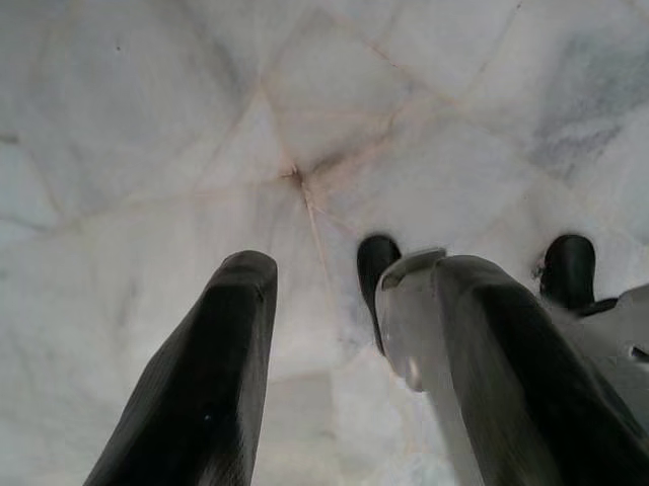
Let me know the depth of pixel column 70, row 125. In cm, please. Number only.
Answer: 63.6
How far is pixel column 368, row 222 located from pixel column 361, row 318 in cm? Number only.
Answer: 15.1
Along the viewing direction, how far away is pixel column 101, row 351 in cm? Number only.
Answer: 67.3
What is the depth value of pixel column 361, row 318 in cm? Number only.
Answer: 64.8
